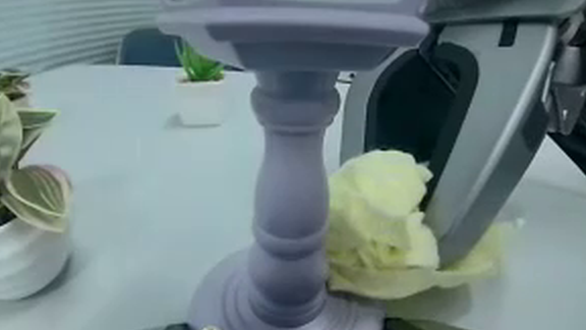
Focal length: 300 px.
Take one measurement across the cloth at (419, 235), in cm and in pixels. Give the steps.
Actual size ≈ 4.5 cm
Edge pixels: (419, 163), (419, 292)
Size in pixels = 292 − 163 = 129 px
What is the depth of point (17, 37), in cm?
55.0
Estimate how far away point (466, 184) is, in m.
0.094
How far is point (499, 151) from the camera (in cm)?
8.9
